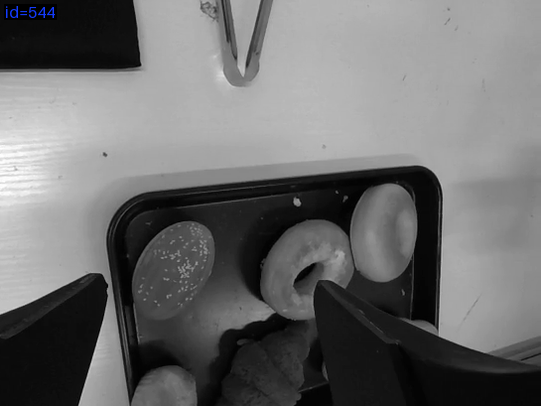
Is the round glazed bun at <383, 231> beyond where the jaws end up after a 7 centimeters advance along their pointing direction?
yes
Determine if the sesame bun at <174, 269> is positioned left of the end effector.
yes
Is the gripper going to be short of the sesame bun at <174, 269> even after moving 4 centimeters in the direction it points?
yes
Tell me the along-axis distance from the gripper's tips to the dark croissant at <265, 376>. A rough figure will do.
4 centimeters
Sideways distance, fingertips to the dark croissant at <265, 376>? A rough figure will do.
right by 4 centimeters
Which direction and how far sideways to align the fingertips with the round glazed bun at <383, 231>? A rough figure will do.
right by 14 centimeters
